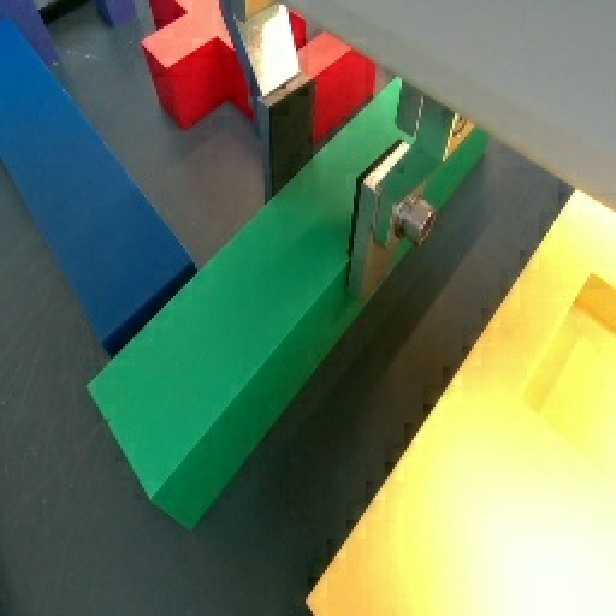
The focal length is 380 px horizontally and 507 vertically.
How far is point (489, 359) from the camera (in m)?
0.093
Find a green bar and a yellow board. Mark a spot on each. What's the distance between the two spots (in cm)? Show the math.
Green bar: pixel (198, 391), depth ≈ 11.0 cm
Yellow board: pixel (504, 504), depth ≈ 7.9 cm
Difference across the image ≈ 7.4 cm
Depth difference = 11.0 − 7.9 = 3.1 cm
Total distance = √(difference across the image² + depth difference²) = √(7.4² + 3.1²) = 8.0 cm
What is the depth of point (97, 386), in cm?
11.1
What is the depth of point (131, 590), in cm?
12.4
